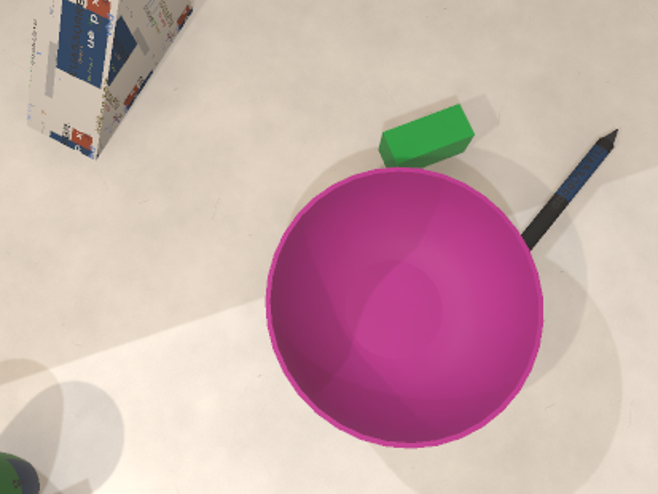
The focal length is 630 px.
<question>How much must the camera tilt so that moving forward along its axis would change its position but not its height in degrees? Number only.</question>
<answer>79</answer>
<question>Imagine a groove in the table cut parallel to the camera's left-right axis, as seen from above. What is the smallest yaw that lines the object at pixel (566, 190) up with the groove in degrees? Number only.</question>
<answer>49</answer>
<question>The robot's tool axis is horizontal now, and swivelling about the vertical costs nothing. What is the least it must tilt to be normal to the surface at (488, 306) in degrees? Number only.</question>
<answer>42</answer>
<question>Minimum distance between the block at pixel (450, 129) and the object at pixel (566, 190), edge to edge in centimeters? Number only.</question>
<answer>6.8</answer>
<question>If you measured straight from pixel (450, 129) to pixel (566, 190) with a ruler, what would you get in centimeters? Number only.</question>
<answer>9.6</answer>
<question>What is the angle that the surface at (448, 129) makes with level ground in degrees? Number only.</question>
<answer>0</answer>
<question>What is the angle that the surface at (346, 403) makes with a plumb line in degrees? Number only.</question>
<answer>30</answer>
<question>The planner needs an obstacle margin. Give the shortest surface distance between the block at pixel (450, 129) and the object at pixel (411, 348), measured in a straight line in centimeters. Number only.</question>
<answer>1.7</answer>
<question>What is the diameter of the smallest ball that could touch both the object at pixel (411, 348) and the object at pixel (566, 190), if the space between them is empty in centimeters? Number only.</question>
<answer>2.5</answer>
